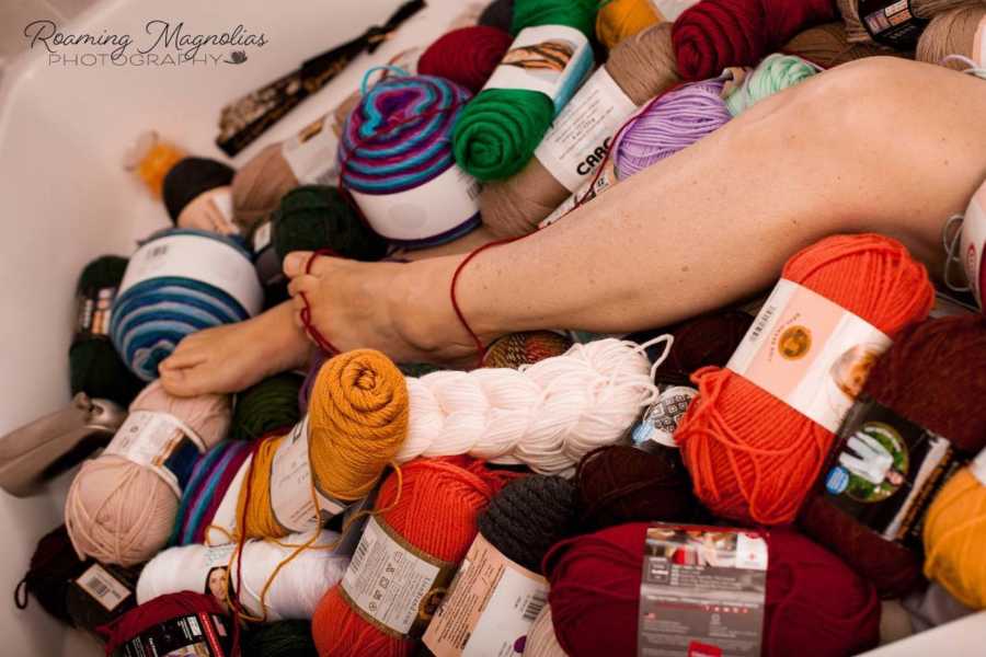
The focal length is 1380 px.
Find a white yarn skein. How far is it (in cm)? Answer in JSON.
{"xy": [532, 405], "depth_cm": 97.4}
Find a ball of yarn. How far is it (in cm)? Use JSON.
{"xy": [767, 429], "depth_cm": 87.7}
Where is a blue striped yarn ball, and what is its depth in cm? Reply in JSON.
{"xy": [176, 297], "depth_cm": 116.0}
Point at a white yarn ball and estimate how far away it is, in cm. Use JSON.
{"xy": [255, 574], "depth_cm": 104.2}
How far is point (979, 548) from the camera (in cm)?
80.2
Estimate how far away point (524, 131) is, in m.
1.102
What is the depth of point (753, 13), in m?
1.081
